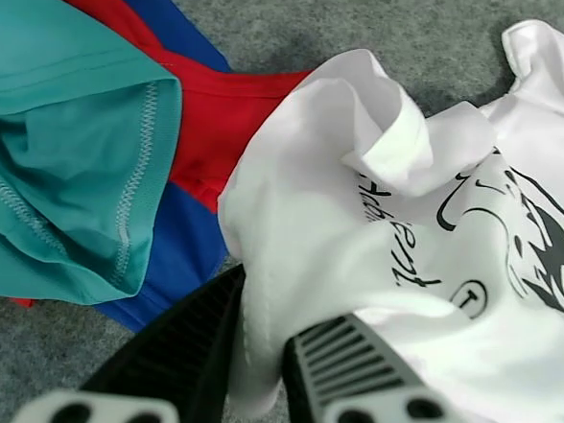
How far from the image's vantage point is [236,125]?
0.664 feet

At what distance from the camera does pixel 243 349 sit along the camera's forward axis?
4.48 inches

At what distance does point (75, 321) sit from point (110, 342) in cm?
2.1

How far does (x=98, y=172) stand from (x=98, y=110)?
0.092 feet

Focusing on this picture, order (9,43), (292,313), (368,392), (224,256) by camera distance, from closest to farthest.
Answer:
(368,392) < (292,313) < (9,43) < (224,256)

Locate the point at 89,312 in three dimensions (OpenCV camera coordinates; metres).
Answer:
(-0.100, 0.052, 0.224)

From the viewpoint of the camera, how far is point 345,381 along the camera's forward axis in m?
0.09

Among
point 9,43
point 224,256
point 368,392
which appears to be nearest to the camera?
point 368,392

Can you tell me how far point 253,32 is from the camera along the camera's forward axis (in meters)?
0.25

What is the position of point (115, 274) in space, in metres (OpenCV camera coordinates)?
(-0.085, 0.032, 0.221)

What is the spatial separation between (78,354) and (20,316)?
0.04 metres

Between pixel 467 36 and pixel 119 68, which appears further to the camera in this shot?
pixel 467 36

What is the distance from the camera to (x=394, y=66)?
252 millimetres

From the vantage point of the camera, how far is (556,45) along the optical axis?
24.1cm

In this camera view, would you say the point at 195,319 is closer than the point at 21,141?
Yes

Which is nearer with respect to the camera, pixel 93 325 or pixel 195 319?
pixel 195 319

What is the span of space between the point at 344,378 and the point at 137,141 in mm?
147

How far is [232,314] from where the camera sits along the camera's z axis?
112mm

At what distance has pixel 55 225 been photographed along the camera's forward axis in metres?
0.20

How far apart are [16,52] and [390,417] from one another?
0.649 ft

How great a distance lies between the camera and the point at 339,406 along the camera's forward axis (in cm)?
7.8

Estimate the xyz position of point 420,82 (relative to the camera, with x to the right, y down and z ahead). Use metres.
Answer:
(0.079, -0.074, 0.252)
